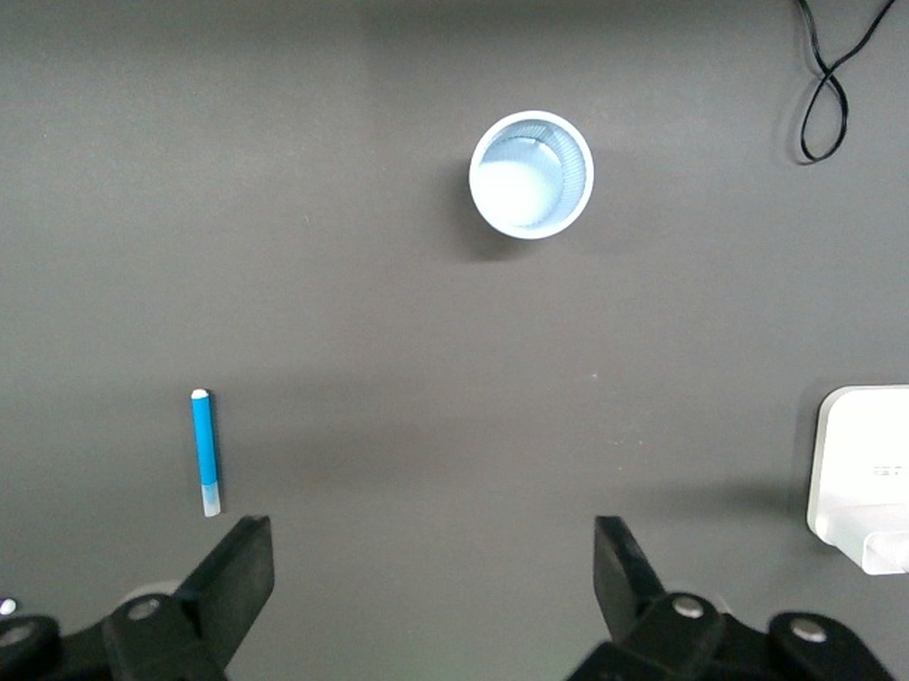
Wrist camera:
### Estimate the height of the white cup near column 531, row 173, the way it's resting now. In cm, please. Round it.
9 centimetres

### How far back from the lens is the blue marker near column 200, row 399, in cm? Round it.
52 centimetres

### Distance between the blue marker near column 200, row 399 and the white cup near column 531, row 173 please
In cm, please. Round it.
37 centimetres

